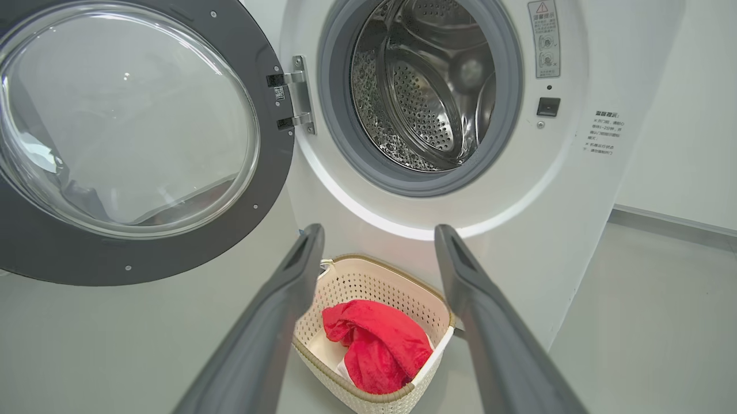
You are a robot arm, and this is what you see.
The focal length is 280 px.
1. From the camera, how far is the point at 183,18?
13.2 inches.
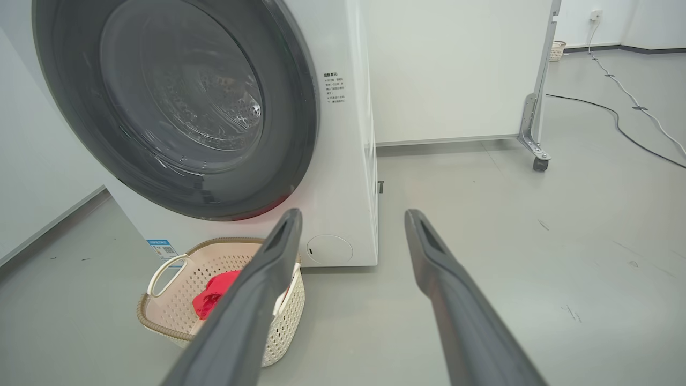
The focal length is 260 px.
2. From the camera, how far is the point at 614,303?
18.7 inches.
